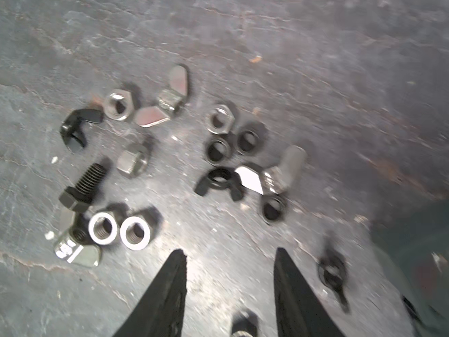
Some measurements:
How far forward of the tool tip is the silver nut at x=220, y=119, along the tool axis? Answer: That'd be 109 mm.
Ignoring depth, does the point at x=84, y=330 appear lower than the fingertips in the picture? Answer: Yes.
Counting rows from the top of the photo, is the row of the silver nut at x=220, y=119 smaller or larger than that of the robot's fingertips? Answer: The row number is smaller for the silver nut at x=220, y=119.
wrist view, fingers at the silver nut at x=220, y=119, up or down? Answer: Up from the camera's view.
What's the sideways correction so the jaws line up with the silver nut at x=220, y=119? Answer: Best guess: 9 mm left.
